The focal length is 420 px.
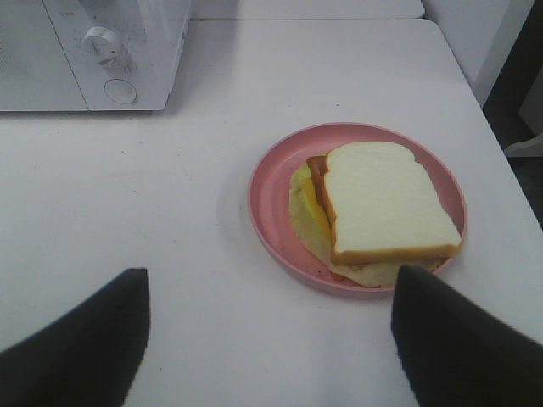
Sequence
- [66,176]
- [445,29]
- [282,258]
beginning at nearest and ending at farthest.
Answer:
[282,258]
[66,176]
[445,29]

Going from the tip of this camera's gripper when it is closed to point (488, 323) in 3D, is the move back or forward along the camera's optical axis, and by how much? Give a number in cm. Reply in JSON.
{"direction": "back", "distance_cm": 3.3}

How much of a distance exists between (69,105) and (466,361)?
20.95 inches

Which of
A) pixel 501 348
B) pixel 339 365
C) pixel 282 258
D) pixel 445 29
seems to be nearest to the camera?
pixel 501 348

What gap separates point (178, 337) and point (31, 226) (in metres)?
0.200

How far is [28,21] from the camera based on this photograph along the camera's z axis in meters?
0.432

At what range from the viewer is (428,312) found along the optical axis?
0.099 meters

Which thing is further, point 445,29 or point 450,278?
point 445,29

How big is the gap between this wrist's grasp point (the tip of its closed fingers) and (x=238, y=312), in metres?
0.264

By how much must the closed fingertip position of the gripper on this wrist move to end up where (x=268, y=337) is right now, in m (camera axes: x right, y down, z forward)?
(-0.003, 0.095, 0.236)

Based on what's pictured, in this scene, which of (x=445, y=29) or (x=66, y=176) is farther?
(x=445, y=29)

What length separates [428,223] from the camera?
367mm

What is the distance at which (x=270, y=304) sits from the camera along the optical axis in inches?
14.77

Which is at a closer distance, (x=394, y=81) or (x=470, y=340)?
(x=470, y=340)

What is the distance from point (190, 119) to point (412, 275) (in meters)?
0.461

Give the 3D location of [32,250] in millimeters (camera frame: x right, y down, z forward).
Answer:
(-231, 61, 414)

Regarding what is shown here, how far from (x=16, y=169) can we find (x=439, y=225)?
451 millimetres

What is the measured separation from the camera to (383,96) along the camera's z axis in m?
0.565

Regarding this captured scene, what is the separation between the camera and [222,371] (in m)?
0.339

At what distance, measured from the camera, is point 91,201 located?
453 mm

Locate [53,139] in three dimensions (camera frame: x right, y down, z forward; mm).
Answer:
(-261, -58, 513)

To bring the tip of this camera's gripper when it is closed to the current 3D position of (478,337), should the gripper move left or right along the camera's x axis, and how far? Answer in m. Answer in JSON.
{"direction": "right", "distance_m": 0.039}

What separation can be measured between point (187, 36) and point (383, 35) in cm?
30.4

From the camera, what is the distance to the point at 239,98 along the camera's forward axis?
1.844 ft

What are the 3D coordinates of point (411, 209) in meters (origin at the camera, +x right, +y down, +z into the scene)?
(0.124, 0.019, 0.376)

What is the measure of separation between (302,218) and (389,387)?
6.23 inches

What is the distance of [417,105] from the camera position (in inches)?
21.75
